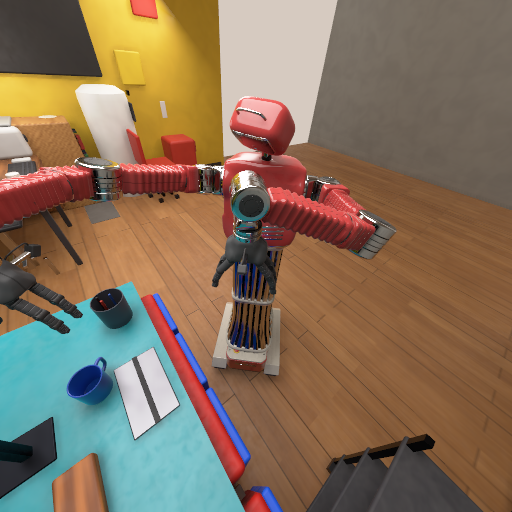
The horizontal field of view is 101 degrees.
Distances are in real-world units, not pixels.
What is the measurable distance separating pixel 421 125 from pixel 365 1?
286.4 centimetres

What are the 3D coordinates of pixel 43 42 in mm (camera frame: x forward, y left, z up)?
(2322, 2368, 2379)

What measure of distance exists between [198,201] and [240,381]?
2741 mm

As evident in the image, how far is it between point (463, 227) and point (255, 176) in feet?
14.772

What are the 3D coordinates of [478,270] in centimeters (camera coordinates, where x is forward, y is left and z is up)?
(259.7, -277.3, -18.1)

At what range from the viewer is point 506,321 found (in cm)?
205.4

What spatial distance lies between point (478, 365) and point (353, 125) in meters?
5.813

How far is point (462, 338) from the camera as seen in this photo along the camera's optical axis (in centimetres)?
188.3

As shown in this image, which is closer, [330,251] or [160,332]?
[160,332]

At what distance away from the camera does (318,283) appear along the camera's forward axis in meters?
2.257

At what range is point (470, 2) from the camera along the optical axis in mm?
3441

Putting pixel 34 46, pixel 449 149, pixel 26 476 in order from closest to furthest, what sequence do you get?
pixel 26 476 < pixel 34 46 < pixel 449 149

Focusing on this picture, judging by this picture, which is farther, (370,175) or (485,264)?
(370,175)

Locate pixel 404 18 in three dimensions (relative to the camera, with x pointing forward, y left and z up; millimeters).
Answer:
(4074, -2904, 4644)

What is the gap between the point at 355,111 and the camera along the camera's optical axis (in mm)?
5340

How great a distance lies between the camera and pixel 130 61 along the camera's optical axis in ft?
9.366

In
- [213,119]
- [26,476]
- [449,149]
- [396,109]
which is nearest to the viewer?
[26,476]

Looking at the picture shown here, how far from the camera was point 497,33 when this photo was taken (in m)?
3.360

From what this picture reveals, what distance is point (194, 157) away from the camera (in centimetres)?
368.0

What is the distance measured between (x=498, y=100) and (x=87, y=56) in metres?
6.355

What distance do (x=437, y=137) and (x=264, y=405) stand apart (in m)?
5.905

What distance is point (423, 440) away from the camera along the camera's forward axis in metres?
0.622

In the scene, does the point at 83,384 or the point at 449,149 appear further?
the point at 449,149
